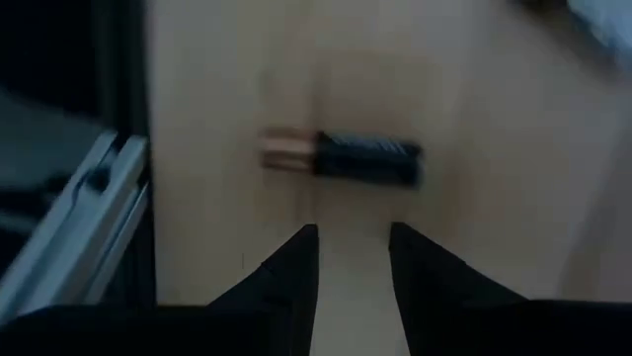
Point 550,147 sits 9 cm from the camera.
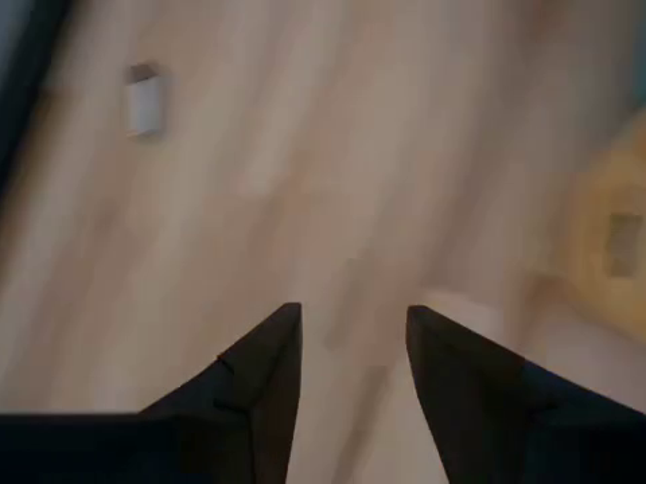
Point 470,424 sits 7 cm from the camera.
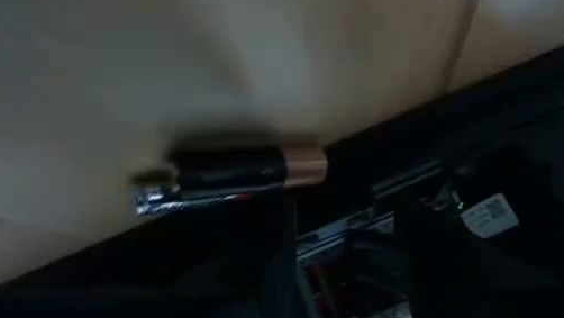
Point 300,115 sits 11 cm from the camera.
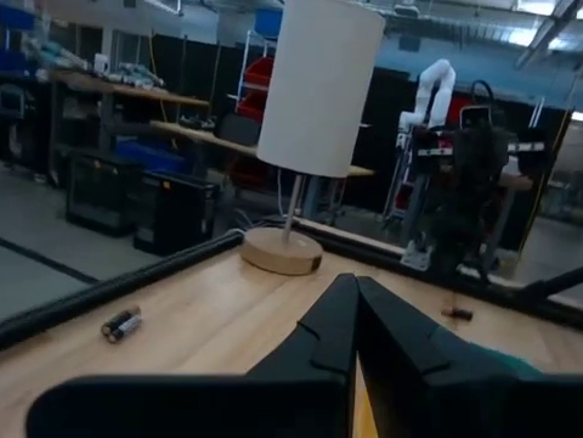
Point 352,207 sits 395 cm from the camera.
